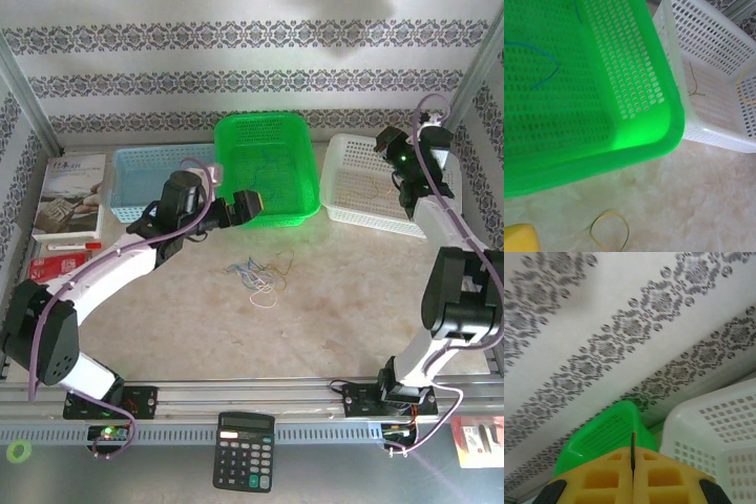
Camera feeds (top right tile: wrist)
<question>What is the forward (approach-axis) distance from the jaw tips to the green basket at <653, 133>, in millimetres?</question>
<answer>225 mm</answer>
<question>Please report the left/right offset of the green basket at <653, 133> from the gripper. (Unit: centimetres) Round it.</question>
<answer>Left 2 cm</answer>
